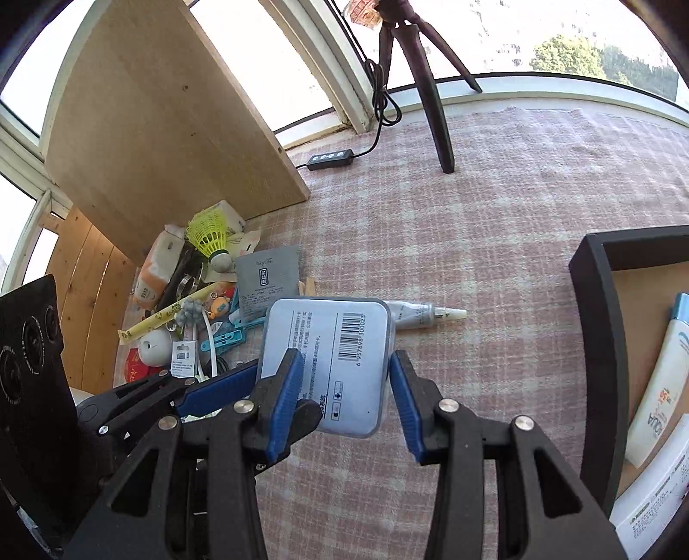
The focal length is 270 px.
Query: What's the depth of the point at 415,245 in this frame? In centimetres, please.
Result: approximately 23.0cm
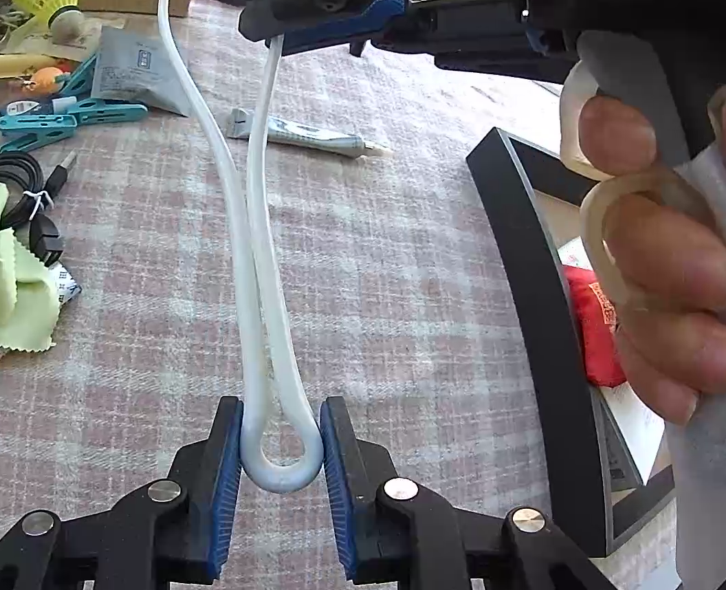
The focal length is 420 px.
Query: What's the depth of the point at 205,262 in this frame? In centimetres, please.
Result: approximately 21.6cm
